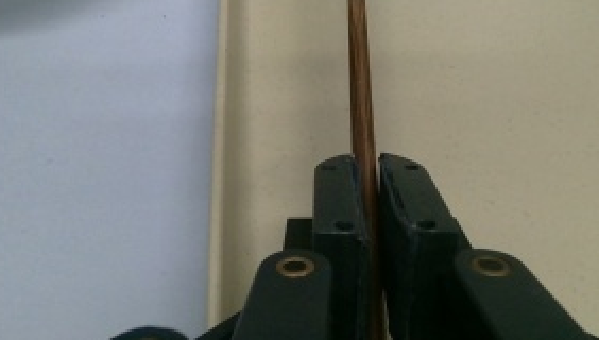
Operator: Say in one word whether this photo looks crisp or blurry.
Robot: Blurry
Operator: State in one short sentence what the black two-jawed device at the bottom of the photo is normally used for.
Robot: It is used for grasping and holding objects.
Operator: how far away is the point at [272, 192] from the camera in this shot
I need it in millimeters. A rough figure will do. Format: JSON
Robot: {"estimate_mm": 123}
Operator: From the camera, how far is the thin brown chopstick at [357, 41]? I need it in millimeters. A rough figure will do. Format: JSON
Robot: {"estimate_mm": 135}
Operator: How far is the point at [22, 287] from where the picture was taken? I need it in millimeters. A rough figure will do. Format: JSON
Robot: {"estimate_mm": 111}
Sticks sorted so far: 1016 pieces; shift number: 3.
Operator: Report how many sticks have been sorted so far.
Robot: 1016 pieces
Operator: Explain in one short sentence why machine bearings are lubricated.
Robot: Lubrication reduces friction and wear between the moving parts.
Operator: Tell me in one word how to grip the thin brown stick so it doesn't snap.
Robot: Gently
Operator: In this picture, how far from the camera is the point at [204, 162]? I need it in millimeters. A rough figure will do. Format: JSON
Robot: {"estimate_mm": 129}
